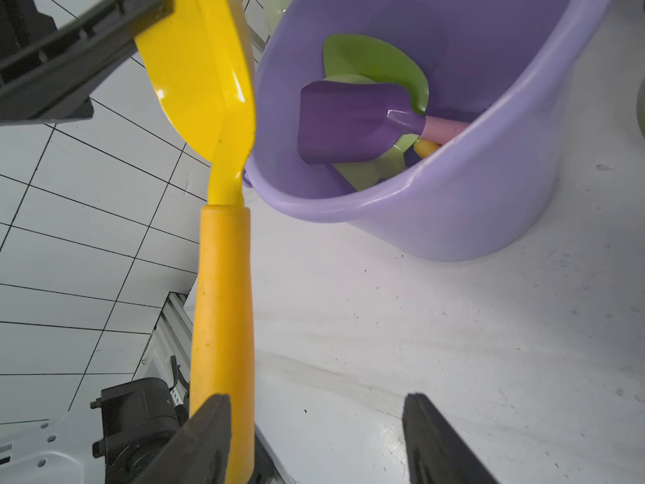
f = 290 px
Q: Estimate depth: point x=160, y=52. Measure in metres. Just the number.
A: 0.113
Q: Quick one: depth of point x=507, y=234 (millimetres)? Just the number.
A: 225
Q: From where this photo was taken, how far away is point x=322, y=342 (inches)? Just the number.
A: 13.2
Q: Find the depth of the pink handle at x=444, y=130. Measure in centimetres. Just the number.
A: 23.9
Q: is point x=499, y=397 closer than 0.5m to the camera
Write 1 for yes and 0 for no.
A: 1
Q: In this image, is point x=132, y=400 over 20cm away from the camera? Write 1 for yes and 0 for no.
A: 1
